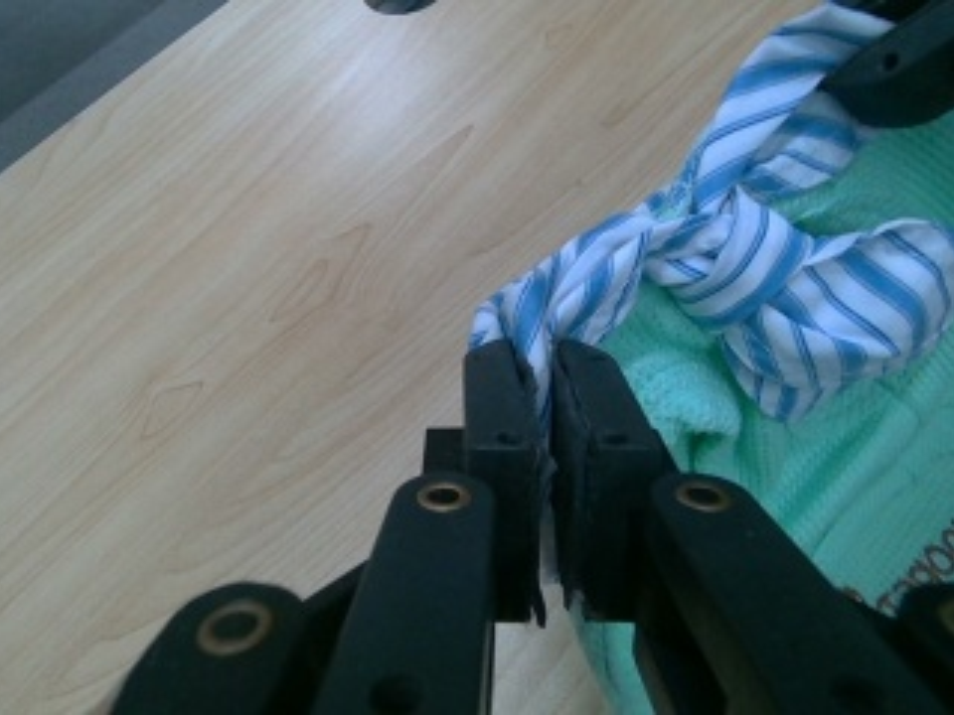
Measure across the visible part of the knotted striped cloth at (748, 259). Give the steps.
True size: about 4.7 cm
Endpoints: (675, 181), (860, 379)
Size in pixels = sqrt((860 - 675)^2 + (379 - 181)^2) = 271 px
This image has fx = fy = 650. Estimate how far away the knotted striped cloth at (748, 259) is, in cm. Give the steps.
Depth = focal length * true size / size in pixels = 650 * 4.7 / 271 = 11.3 cm
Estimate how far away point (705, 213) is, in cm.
10.3
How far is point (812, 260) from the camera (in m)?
0.104
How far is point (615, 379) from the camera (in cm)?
8.7
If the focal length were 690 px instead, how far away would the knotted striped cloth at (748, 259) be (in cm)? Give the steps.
Depth = focal length * true size / size in pixels = 690 * 4.7 / 271 = 12.0 cm
